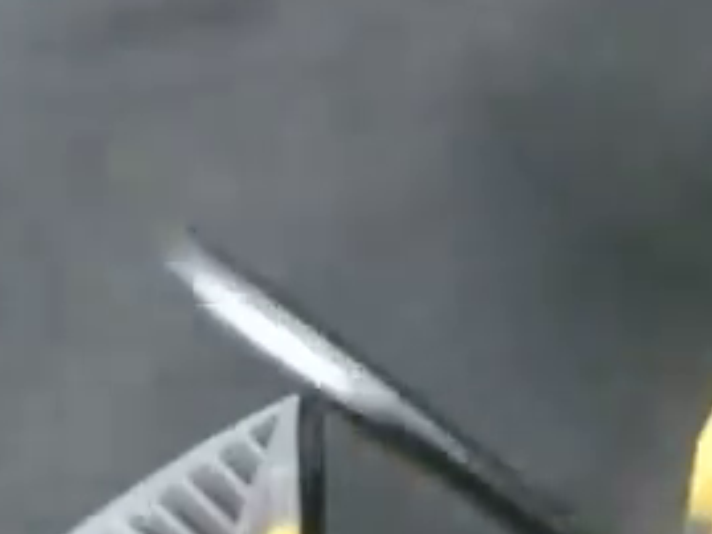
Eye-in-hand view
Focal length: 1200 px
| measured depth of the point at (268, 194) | 6in |
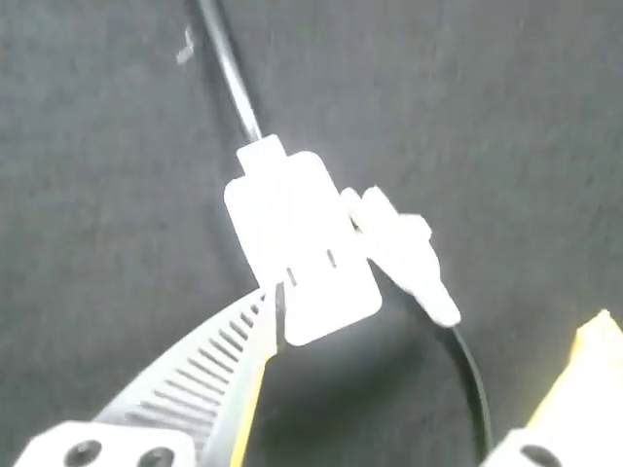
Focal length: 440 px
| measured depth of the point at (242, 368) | 4in |
